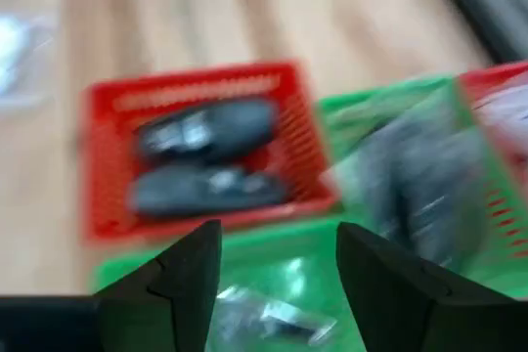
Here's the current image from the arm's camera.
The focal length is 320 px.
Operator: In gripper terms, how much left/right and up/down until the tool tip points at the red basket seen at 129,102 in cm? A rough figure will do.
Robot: left 10; up 3
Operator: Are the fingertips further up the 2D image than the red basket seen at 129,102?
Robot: no
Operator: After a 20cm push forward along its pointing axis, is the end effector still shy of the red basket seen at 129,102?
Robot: no
